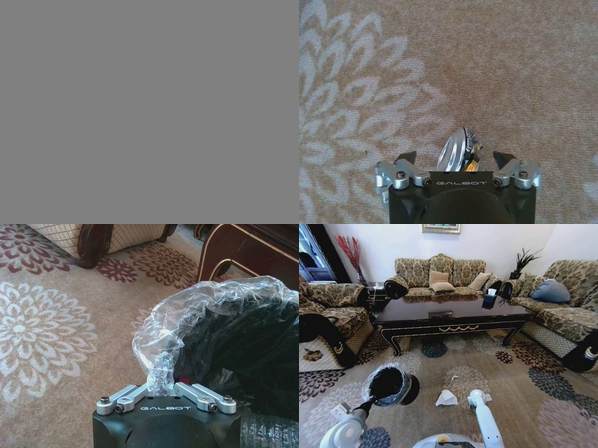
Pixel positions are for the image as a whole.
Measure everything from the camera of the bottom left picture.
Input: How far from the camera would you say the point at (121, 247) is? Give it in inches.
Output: 39.5 in
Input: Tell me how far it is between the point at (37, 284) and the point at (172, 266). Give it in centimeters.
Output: 83.6 cm
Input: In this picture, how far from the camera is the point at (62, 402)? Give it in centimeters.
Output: 45.8 cm
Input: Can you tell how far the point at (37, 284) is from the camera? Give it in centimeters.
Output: 69.3 cm
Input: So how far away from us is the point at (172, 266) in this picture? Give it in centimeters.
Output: 122.8 cm
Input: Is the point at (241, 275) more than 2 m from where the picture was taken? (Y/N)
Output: N
